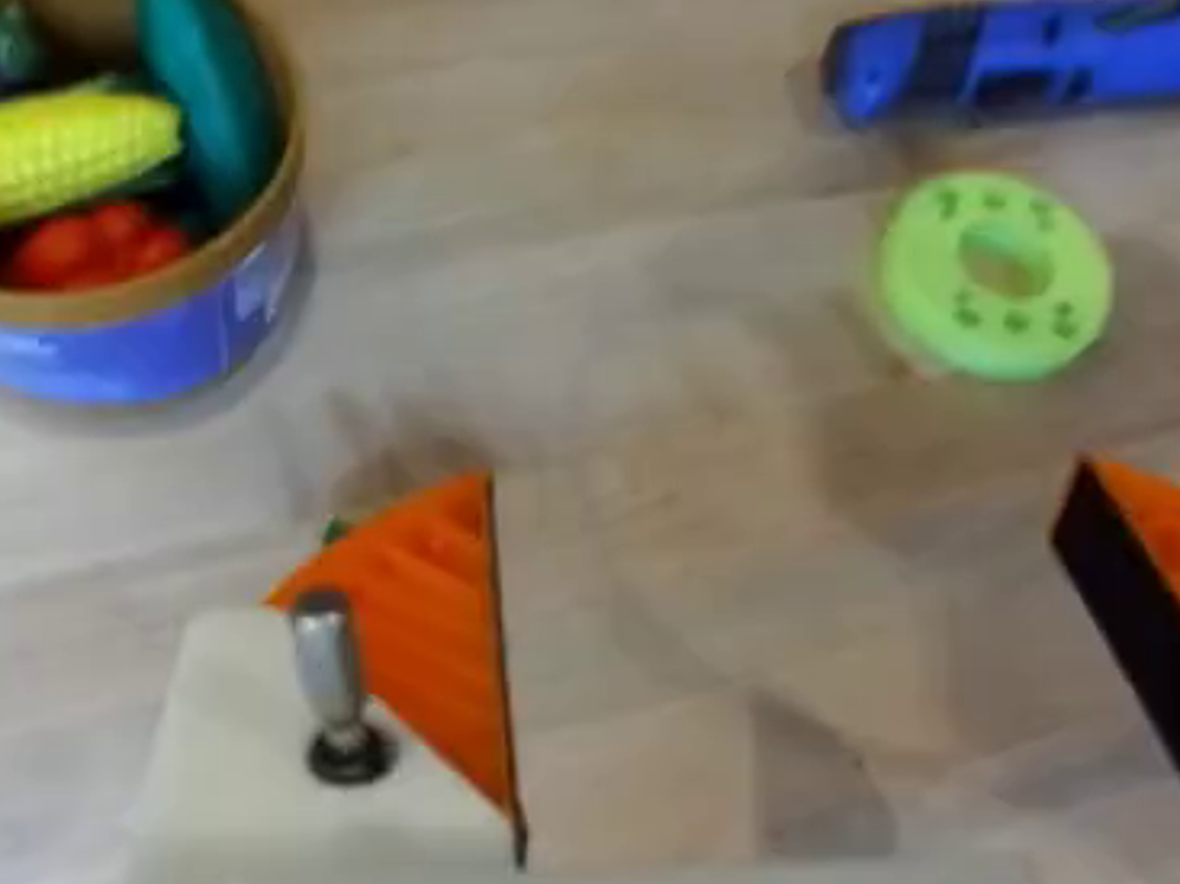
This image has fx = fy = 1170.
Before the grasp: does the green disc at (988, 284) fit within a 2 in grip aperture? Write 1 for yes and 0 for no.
0
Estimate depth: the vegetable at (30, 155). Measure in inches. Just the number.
13.5
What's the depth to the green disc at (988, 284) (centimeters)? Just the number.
45.9
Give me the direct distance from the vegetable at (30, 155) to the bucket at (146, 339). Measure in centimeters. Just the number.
6.3
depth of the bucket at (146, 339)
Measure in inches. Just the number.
13.6
